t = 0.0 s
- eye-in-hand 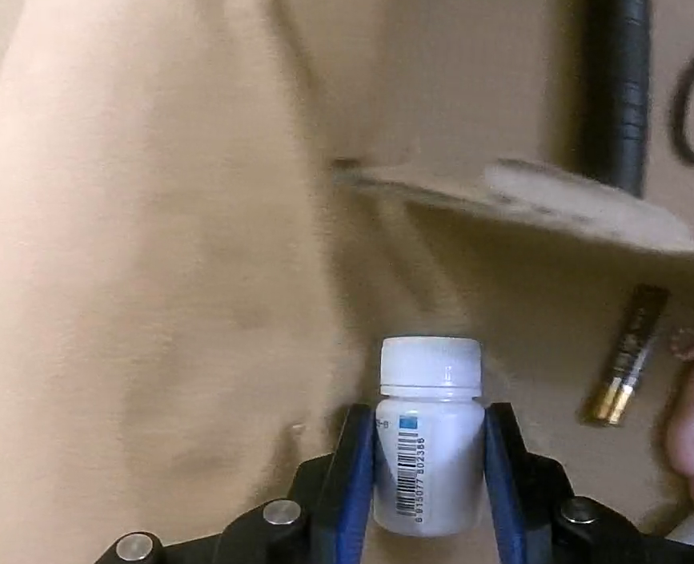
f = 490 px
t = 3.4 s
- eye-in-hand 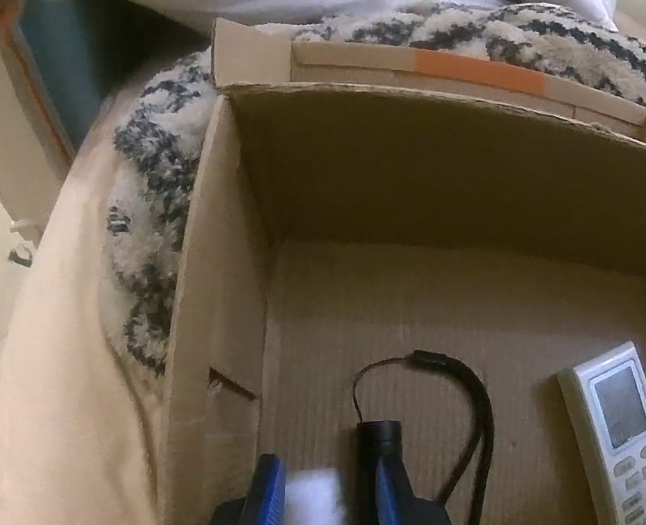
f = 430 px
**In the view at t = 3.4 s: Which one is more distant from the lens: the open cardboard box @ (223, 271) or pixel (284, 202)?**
pixel (284, 202)

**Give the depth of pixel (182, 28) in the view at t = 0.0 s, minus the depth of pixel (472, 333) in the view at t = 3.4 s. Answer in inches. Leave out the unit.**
-2.1

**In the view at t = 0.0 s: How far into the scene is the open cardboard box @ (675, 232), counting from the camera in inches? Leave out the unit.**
1.7

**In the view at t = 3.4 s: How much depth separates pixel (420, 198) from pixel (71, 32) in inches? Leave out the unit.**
6.5

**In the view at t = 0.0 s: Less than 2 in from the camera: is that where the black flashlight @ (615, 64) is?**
no

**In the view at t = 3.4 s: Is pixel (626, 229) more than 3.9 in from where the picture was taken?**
yes

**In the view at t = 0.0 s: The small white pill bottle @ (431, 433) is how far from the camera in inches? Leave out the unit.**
4.1

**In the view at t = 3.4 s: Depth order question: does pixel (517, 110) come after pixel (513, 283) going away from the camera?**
no

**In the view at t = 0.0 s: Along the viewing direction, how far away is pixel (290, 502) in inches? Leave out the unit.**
3.2

